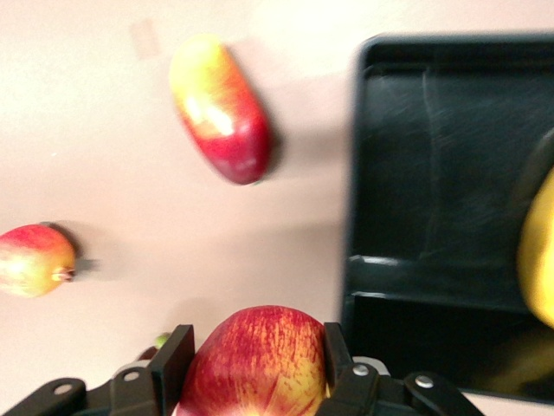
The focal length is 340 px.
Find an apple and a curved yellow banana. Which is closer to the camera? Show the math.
Apple: at (260, 363), depth ~ 12.5 cm
Curved yellow banana: at (535, 250), depth ~ 27.4 cm
Depths: 12.5 < 27.4
Closer to the camera: apple
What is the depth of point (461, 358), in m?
0.274
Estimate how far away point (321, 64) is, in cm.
27.7
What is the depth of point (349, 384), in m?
0.105
